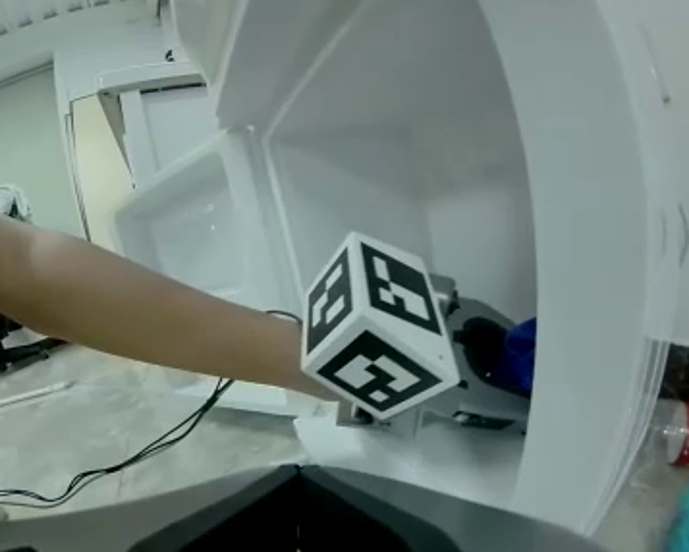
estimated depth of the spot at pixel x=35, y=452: 34.5 centimeters
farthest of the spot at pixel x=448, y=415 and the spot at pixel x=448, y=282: The spot at pixel x=448, y=282
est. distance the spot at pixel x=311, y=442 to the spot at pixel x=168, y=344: 19.5 centimeters
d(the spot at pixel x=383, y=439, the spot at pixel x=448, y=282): 16.3 centimeters
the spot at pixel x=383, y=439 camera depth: 25.3 centimeters
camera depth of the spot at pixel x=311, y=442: 28.6 centimeters
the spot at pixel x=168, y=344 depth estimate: 18.5 centimeters
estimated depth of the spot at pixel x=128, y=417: 46.4 centimeters
